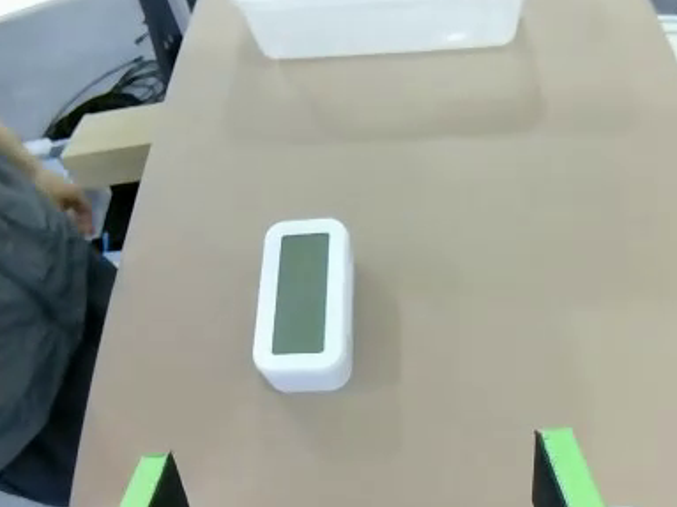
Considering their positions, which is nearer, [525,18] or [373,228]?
[373,228]

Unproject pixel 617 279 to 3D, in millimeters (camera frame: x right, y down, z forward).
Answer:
(239, 21, 514)

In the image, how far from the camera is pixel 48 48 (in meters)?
2.507

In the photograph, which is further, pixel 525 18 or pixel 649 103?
pixel 525 18

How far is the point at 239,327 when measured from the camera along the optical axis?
0.544 m

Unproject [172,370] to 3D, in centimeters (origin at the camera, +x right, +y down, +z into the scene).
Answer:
(-14.2, 9.9, 53.0)

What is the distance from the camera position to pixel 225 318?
55.1 centimetres

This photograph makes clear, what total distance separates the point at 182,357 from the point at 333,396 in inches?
5.40

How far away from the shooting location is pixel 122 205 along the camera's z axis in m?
1.768

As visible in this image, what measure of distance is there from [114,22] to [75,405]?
7.296 ft

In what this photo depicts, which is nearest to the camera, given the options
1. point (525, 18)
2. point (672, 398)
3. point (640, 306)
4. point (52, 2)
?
point (672, 398)

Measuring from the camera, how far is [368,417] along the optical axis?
0.483 meters

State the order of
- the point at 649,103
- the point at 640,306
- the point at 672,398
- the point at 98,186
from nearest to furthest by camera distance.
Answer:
the point at 672,398 < the point at 640,306 < the point at 649,103 < the point at 98,186

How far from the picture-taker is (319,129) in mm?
657

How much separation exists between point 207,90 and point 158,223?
0.189 metres

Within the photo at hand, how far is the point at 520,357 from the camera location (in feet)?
1.611

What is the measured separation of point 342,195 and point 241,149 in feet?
0.424

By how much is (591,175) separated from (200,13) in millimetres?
548

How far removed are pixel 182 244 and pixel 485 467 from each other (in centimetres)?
34.2

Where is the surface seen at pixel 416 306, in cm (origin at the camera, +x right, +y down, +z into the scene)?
(6.5, 4.4, 52.9)

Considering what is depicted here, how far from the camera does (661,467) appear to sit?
16.63 inches

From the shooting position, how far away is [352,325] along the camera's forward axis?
0.528m

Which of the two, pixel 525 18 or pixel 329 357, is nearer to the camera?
pixel 329 357
